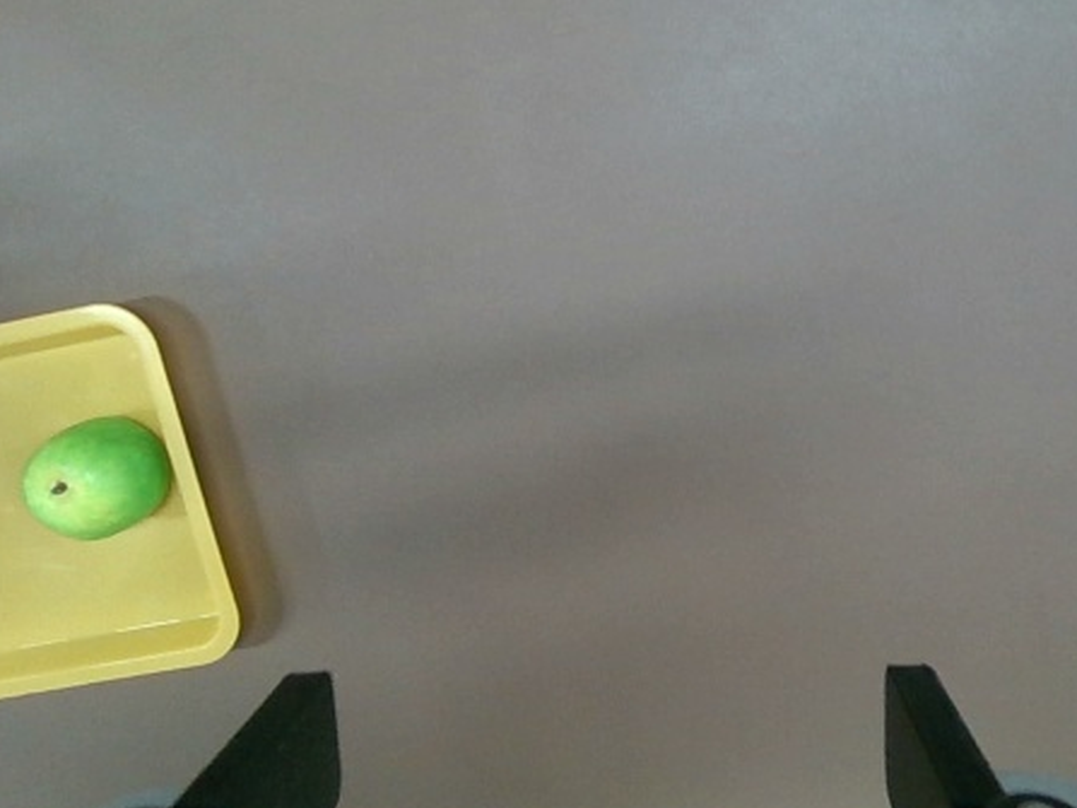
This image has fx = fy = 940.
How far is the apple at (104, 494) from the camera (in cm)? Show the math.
Real size ≈ 7.4 cm
Edge pixels: (72, 429), (122, 530)
Size in pixels = √((122 - 72)² + (530 - 429)²) = 113 px
Depth = focal length × real size / size in pixels = 940 × 7.4 / 113 = 61.6 cm
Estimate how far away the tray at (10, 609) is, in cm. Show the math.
Real size ≈ 26.5 cm
Edge pixels: (10, 324), (71, 686)
Size in pixels = √((71 - 10)² + (686 - 324)²) = 367 px
Depth = focal length × real size / size in pixels = 940 × 26.5 / 367 = 67.9 cm
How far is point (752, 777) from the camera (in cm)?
67.7
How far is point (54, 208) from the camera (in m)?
0.639
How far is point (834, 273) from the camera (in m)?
0.605
